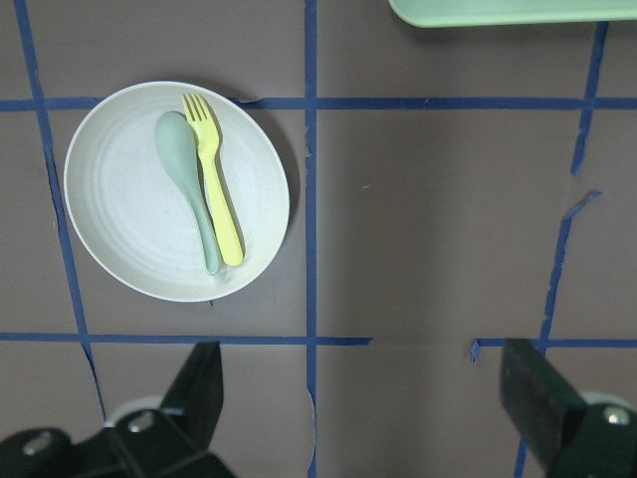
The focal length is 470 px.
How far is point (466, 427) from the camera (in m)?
0.518
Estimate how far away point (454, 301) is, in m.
0.467
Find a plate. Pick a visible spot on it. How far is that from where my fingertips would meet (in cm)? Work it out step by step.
Where the fingertips would meet: pixel (360, 350), depth ≈ 15.9 cm
Plate: pixel (131, 216), depth ≈ 44.0 cm
Forward = object depth - fingertip depth = 44.0 - 15.9 = 28.1 cm
Right of the fingertips ≈ -19.6 cm
Down from the fingertips ≈ -5.8 cm
Straight-line distance = √(forward² + right² + down²) = √(28.1² + (-19.6)² + (-5.8)²) = 34.7 cm
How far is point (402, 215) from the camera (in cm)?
43.9
